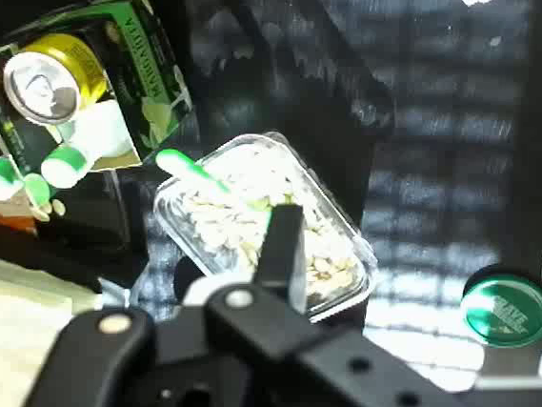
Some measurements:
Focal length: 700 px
the can at (53, 74) width estimate (centimeters) ... 7
